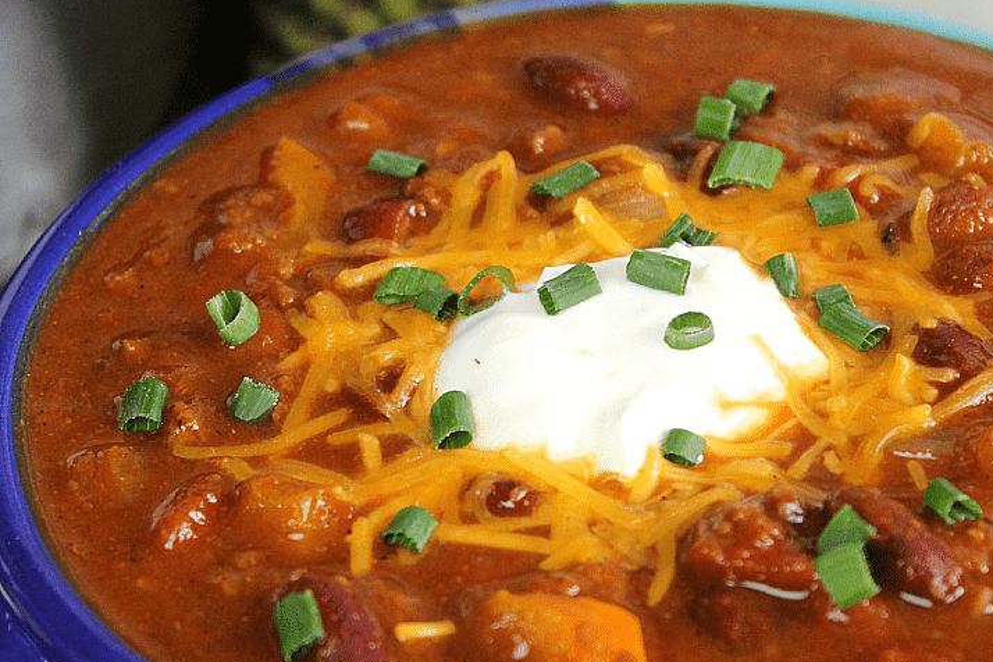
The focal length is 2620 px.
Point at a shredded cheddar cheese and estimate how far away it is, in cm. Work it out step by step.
Pixel: (602, 228)
Edge pixels: (175, 448), (963, 302)
Size in pixels = sqrt((963 - 175)**2 + (448 - 302)**2) = 801 px
Actual size ~ 9.4 cm
Distance = focal length * actual size / size in pixels = 2620 * 9.4 / 801 = 30.7 cm
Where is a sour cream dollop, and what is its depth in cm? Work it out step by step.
Pixel: (629, 363)
Edge pixels: (436, 390), (810, 340)
Size in pixels = sqrt((810 - 436)**2 + (390 - 340)**2) = 377 px
Actual size ~ 4.4 cm
Distance = focal length * actual size / size in pixels = 2620 * 4.4 / 377 = 30.6 cm
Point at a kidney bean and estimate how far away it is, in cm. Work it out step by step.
Pixel: (904, 547)
Edge pixels: (847, 487), (956, 598)
Size in pixels = sqrt((956 - 847)**2 + (598 - 487)**2) = 156 px
Actual size ~ 1.6 cm
Distance = focal length * actual size / size in pixels = 2620 * 1.6 / 156 = 26.9 cm
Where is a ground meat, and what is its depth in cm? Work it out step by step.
Pixel: (750, 548)
Edge pixels: (691, 534), (812, 565)
Size in pixels = sqrt((812 - 691)**2 + (565 - 534)**2) = 125 px
Actual size ~ 1.3 cm
Distance = focal length * actual size / size in pixels = 2620 * 1.3 / 125 = 27.2 cm
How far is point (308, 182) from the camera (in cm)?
34.9
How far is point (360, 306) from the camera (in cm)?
32.5
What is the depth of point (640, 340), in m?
0.313
